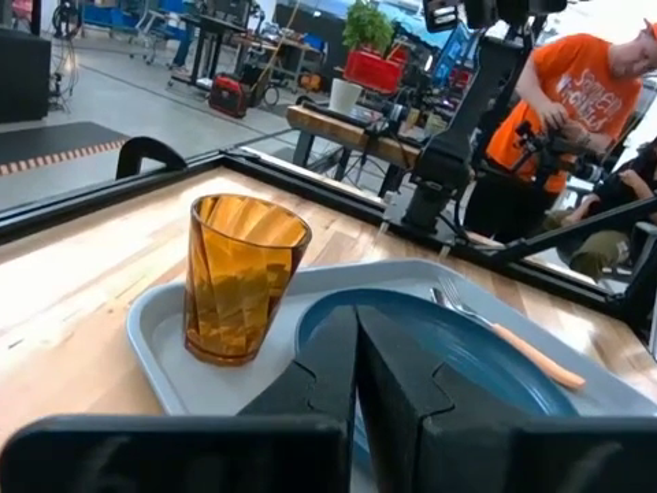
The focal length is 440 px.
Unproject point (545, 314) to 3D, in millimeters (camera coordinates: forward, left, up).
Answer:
(650, -316, -99)

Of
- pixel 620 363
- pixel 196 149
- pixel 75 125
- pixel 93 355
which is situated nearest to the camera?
pixel 93 355

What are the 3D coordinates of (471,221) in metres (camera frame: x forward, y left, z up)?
(1.949, -0.623, 0.110)

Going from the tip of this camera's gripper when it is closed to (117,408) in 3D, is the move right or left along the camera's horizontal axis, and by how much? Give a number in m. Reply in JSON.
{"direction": "left", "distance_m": 0.144}

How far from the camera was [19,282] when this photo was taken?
1.173 feet

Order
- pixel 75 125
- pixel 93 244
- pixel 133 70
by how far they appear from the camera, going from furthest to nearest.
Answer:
pixel 133 70, pixel 75 125, pixel 93 244

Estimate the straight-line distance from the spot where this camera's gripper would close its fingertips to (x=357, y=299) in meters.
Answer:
0.370

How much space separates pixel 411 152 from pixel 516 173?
18.64 inches

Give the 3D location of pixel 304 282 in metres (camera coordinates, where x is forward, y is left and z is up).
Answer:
(0.485, 0.026, -0.040)

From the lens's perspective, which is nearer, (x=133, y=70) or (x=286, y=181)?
(x=286, y=181)

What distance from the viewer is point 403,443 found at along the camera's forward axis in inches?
2.70

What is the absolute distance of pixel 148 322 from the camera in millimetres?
346

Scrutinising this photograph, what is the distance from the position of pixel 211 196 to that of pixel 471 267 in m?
0.506

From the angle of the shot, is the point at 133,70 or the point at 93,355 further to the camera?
the point at 133,70

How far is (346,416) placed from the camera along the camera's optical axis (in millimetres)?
59

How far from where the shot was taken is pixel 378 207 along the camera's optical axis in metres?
0.816

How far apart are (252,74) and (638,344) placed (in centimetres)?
557.5

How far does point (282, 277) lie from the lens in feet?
1.042

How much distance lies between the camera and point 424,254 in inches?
28.42

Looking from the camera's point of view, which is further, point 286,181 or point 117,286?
point 286,181

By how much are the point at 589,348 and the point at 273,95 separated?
5.744 metres

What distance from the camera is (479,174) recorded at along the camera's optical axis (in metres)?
1.841

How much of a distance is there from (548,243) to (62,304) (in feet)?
2.209

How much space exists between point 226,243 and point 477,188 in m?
1.749

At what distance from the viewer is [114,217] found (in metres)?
0.506

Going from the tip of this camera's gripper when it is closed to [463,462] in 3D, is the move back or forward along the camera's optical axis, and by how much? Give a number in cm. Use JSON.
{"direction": "back", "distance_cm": 6.1}

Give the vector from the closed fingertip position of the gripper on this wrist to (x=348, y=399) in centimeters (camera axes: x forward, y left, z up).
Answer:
(-4.7, 0.5, -0.2)
